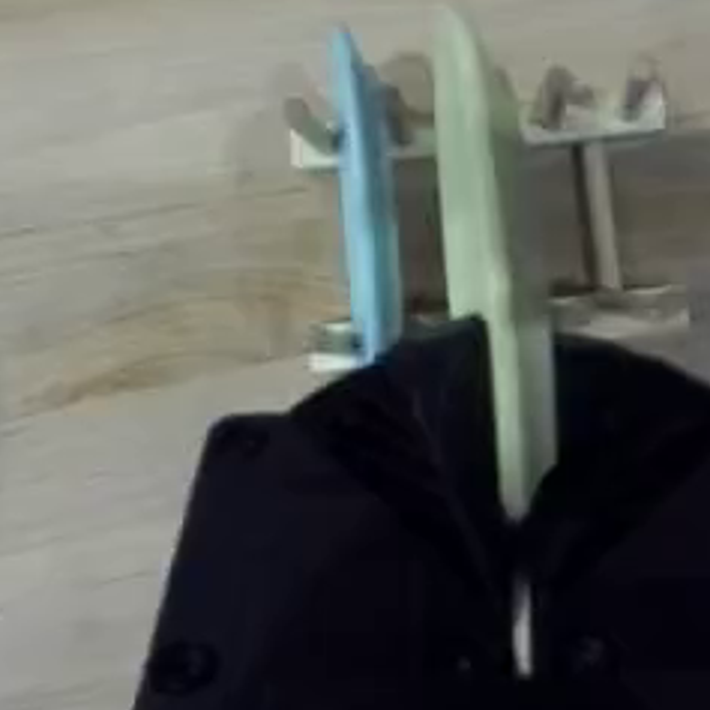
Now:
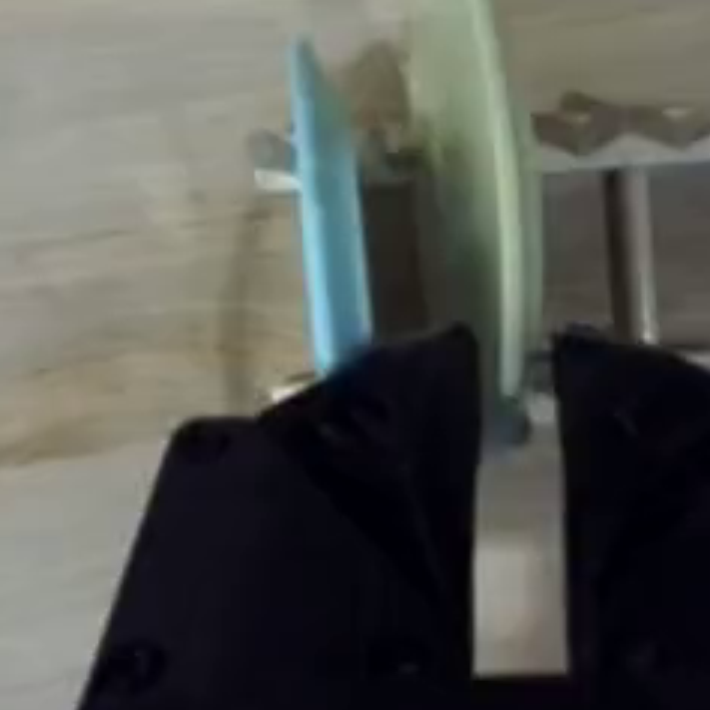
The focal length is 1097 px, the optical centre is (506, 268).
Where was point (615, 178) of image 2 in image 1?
[581, 153]
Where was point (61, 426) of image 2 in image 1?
[135, 363]
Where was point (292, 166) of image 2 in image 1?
[329, 151]
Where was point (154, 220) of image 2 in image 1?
[212, 195]
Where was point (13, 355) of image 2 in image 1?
[99, 305]
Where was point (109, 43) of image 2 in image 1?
[179, 58]
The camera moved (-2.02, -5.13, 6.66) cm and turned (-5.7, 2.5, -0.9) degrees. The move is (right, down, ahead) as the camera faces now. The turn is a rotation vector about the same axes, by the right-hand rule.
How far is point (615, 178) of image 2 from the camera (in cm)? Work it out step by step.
In image 1: (581, 153)
Lens distortion: small
With the camera's turn undone = (581, 153) rotated by (5.7, -2.5, 0.9) degrees = (536, 42)
Disparity in y = 42 - 178 = -136 px
Pixels from centre = 42 - 268 = -226 px
Depth = (focal length * move down - pixels from centre * move ahead) / disparity = (1097 * (-5.13) - (-226) * 6.66) / (-136) = (-5627.61 - (-1505.16)) / (-136) = -4122.45 / (-136) = 30.3 cm
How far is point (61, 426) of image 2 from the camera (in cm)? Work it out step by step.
In image 1: (135, 363)
Lens distortion: small
With the camera's turn undone = (135, 363) rotated by (5.7, -2.5, 0.9) degrees = (82, 248)
Disparity in y = 248 - 426 = -178 px
Pixels from centre = 248 - 268 = -20 px
Depth = (focal length * move down - pixels from centre * move ahead) / disparity = (1097 * (-5.13) - (-20) * 6.66) / (-178) = (-5627.61 - (-133.2)) / (-178) = -5494.41 / (-178) = 30.9 cm
